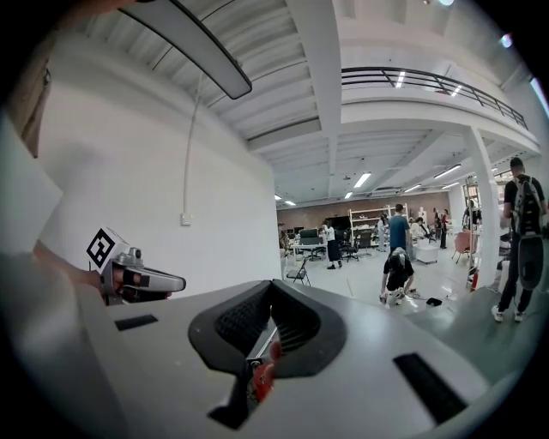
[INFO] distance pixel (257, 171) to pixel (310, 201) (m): 3.36
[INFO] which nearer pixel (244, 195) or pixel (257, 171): pixel (244, 195)
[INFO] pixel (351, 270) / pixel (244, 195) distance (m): 3.66
